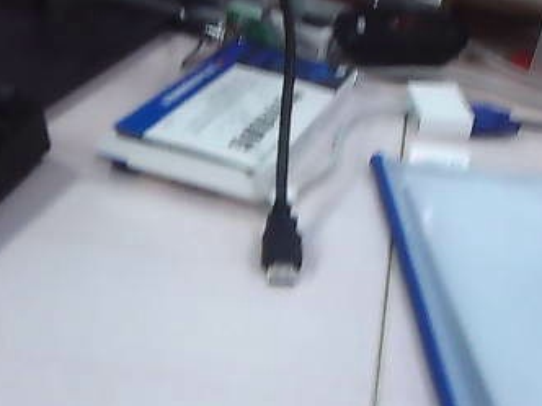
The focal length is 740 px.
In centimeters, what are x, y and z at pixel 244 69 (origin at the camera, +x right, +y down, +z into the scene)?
(-1.8, -9.2, 52.2)

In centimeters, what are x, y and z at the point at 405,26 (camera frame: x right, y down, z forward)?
(10.9, -14.2, 60.6)

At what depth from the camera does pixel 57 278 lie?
344mm

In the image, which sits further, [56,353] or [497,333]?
[497,333]

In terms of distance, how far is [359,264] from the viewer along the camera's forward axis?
377 millimetres

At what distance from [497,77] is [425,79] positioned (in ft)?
0.224

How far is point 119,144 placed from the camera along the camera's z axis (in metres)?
0.423

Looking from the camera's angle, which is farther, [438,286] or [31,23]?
[31,23]

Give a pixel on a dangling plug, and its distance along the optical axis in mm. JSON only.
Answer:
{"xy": [281, 260], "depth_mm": 357}

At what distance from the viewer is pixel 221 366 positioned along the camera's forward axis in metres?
0.304

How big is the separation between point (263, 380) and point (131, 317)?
67 mm

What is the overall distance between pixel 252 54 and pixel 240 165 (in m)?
0.161

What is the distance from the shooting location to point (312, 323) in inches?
13.13

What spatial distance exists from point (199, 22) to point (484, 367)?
413 millimetres

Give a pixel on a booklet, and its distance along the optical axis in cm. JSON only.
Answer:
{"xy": [229, 119], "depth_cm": 45.1}

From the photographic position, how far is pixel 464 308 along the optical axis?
1.161 ft

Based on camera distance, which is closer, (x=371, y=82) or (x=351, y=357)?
(x=351, y=357)

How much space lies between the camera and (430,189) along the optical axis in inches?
17.76

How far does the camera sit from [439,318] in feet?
1.112
